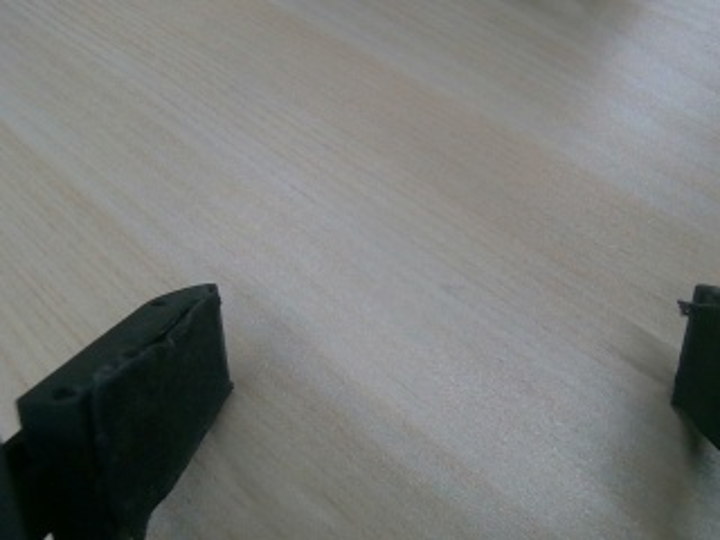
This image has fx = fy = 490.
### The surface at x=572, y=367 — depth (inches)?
3.9 in

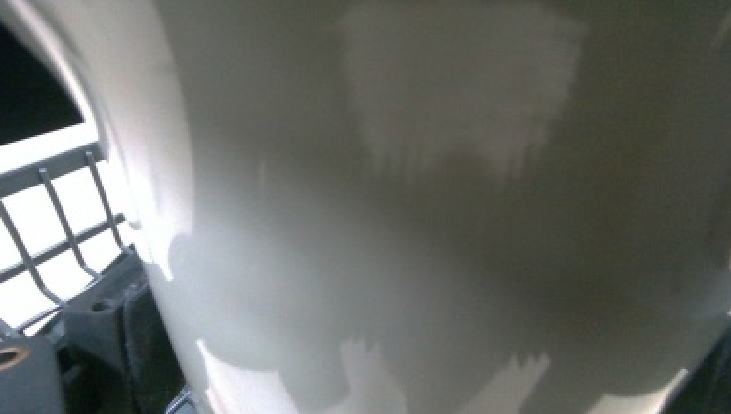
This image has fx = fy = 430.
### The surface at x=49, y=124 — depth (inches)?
18.1 in

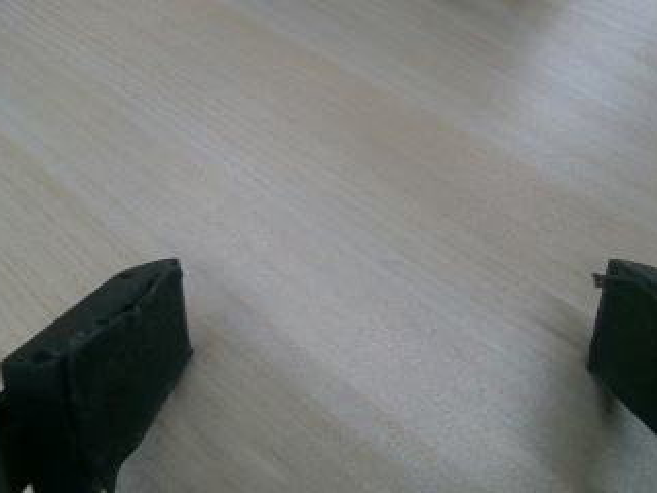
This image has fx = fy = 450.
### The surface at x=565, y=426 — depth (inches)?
3.6 in

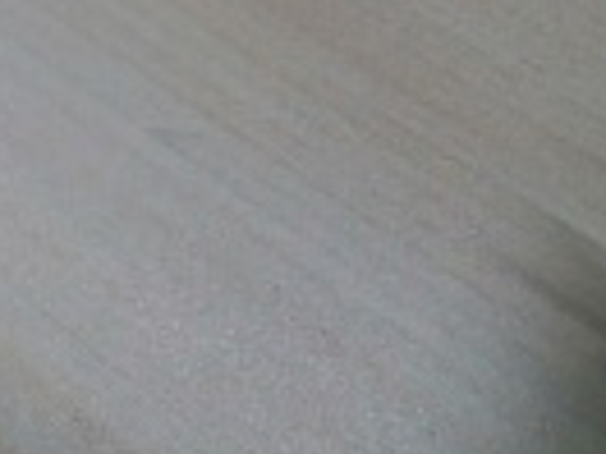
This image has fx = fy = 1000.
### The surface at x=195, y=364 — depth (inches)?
4.0 in

